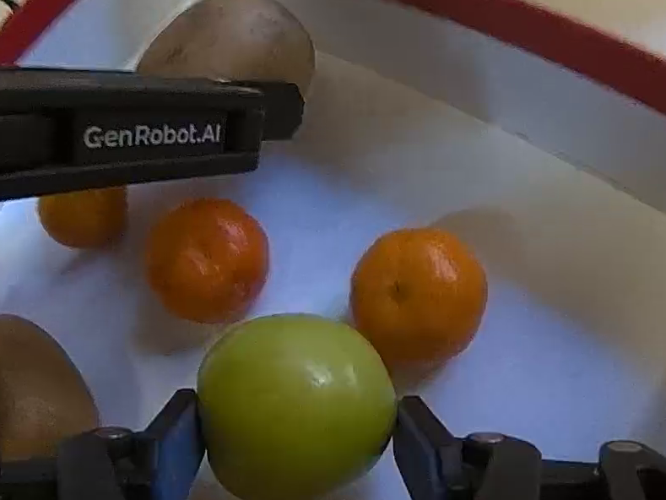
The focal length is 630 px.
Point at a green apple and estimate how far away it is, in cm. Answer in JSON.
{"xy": [296, 390], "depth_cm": 10.7}
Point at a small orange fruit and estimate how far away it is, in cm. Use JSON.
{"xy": [80, 219], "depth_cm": 22.5}
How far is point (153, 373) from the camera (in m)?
0.206
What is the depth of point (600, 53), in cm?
15.2
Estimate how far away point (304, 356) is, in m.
0.110
